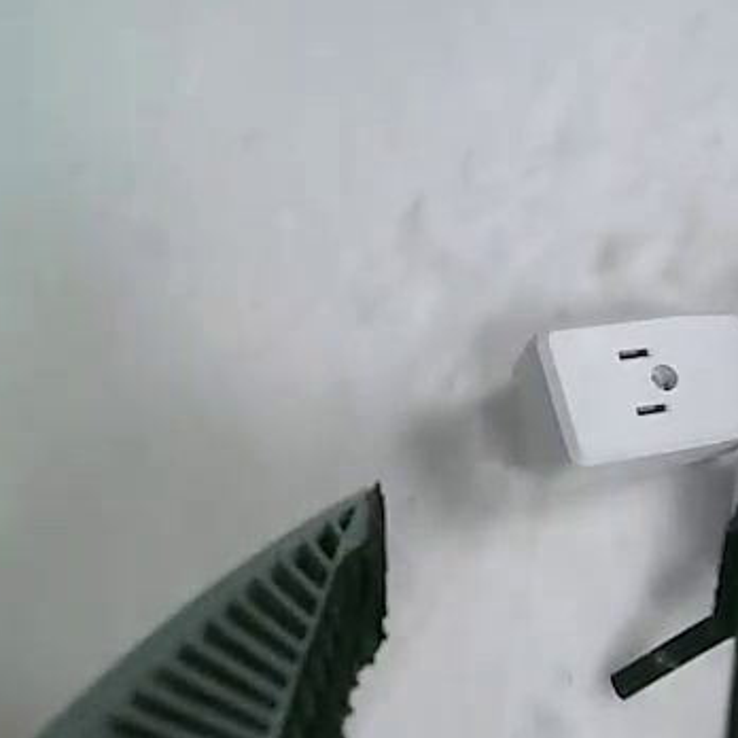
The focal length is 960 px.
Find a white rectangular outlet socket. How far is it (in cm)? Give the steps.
Position in the image: (675, 389)
Opposite edges: (638, 323), (652, 456)
Apparent size = √((652 − 638)² + (456 − 323)²) = 134 px
Physical size ≈ 2.4 cm
Distance = focal length × physical size ÷ apparent size = 960 × 2.4 ÷ 134 = 17.2 cm
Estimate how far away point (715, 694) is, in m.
0.175
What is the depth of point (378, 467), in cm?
19.1
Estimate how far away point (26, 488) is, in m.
0.193
